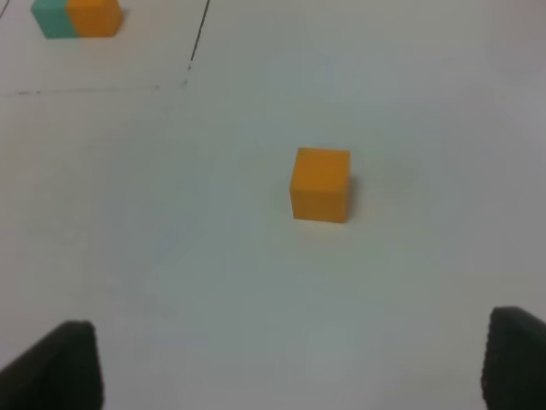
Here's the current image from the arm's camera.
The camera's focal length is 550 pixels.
**What depth would a depth sensor at the camera report for the spot at pixel <316, 356>?**
about 359 millimeters

**What's the depth to the spot at pixel <421, 189>?**
about 434 millimeters

**what depth is the spot at pixel <66, 46> at**
about 592 millimeters

**Tell me if the spot at pixel <350, 129> is nearer to the camera than 300 millimeters.**
no

**Depth-wise, which is further back, the spot at pixel <21, 228> or the spot at pixel <442, 316>?**
the spot at pixel <21, 228>

**camera to the spot at pixel <243, 149> distance pls**
about 477 millimeters

**what is distance between the spot at pixel <350, 129> and the spot at pixel <66, 46>**
about 324 millimeters

